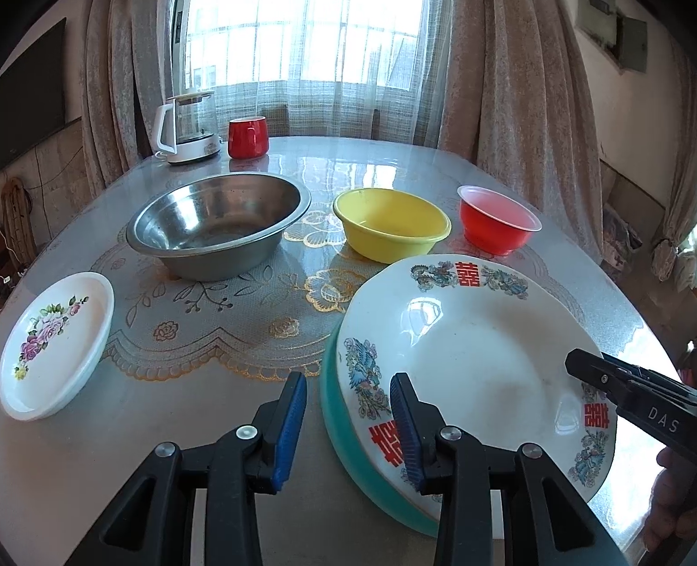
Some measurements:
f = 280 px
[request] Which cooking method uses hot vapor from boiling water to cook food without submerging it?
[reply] That method is called steaming.
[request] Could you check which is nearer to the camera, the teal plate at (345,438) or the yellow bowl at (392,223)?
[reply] The teal plate
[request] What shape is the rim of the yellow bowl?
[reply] The rim of the yellow bowl is round.
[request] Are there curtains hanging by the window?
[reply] Yes, curtains hang by the window.
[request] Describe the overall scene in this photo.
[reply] A table with a floral-patterned surface stands in front of a bright, curtained window, holding a steel bowl, a yellow bowl, a red bowl, white decorated dishes, a kettle and a red mug. Black gripper fingers reach in from the bottom and the right, and one of them is over the large plate.
